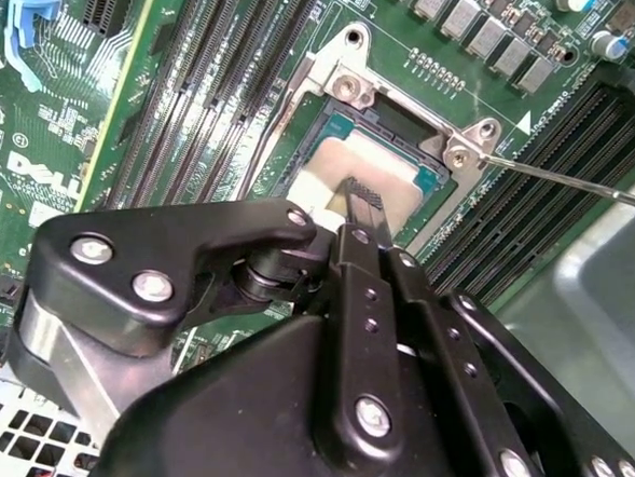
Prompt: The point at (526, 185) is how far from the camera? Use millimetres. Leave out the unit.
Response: 158

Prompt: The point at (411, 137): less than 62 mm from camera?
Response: No

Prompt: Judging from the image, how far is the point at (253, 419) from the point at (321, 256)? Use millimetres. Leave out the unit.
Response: 59

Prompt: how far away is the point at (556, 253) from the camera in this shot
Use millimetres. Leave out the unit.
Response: 175

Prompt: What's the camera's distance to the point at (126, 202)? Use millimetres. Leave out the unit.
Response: 158

